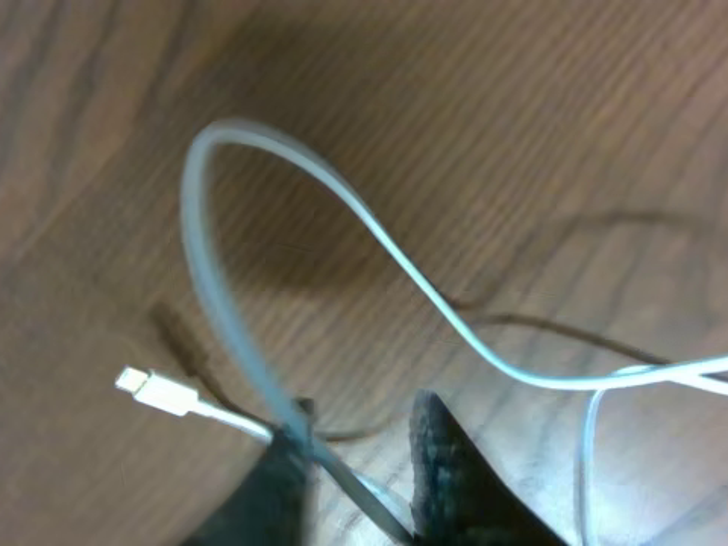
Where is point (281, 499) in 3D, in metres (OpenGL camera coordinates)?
(-0.013, -0.035, -0.076)

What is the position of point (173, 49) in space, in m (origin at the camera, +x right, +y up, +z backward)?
(-0.065, 0.076, -0.165)

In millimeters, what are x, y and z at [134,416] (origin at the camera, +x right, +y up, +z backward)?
(-80, -50, -169)

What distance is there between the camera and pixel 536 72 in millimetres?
158

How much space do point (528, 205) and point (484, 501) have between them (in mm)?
114

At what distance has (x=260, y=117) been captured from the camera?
0.16 metres

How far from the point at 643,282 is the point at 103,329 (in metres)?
0.18

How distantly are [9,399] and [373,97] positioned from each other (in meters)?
0.17

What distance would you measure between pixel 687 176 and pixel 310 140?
122 mm

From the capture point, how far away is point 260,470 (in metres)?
0.07

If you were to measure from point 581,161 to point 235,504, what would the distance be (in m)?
0.14

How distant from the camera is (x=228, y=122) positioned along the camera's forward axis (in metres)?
0.17

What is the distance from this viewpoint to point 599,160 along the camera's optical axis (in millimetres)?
158

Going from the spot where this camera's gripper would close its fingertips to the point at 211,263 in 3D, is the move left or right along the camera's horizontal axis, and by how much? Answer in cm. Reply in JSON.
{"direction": "left", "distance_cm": 5.0}

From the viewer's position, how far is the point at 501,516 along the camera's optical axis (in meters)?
0.06

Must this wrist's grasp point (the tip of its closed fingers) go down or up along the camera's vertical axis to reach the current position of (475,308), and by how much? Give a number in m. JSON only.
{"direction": "up", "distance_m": 0.023}

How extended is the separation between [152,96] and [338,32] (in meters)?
0.07

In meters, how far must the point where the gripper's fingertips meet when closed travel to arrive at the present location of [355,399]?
0.07

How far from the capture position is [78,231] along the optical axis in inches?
6.65

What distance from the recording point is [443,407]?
16.2 cm

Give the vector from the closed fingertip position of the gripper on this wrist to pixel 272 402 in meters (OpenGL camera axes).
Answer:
(-0.030, -0.009, -0.071)

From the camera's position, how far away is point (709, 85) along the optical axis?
15.5cm
